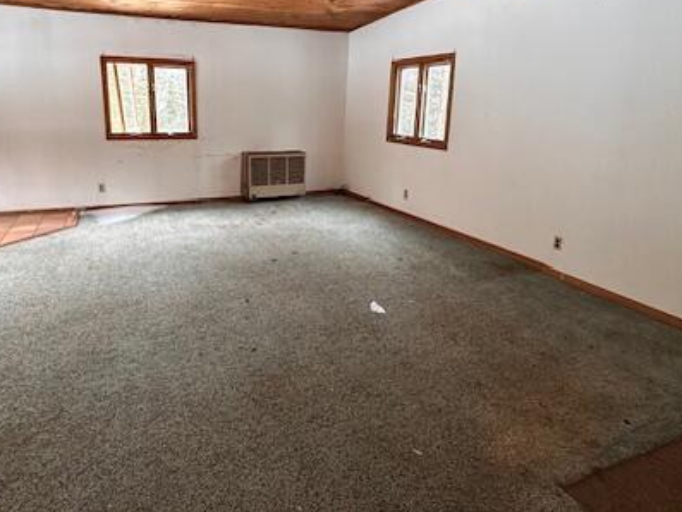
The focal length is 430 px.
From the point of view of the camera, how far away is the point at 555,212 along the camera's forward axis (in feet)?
11.3

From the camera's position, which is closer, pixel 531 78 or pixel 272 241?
pixel 531 78

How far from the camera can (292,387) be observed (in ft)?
6.81

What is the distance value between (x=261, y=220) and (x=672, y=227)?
3524 millimetres

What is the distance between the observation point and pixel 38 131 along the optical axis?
14.8 ft

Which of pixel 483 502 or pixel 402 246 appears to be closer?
pixel 483 502

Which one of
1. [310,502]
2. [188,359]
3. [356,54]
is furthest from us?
[356,54]

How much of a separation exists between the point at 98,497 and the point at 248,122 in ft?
15.9

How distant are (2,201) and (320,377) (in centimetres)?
462

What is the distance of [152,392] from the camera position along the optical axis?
1.98 meters

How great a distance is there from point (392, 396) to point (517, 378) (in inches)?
25.1

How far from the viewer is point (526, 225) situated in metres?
3.69

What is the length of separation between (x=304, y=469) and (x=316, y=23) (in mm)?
5147

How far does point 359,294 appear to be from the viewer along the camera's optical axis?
306cm

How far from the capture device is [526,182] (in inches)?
142

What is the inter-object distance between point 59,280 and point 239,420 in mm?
2056

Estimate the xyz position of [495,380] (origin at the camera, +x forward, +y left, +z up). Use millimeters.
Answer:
(2224, -715, -563)

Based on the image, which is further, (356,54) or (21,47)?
(356,54)

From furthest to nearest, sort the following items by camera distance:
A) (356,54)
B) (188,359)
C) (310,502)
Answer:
(356,54), (188,359), (310,502)

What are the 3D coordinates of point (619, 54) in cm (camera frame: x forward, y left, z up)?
(283, -179, 133)

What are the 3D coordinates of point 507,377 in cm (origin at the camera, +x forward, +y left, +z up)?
(225, -78, -55)

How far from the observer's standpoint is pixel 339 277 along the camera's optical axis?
3.34 meters

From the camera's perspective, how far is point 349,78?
5.84 m
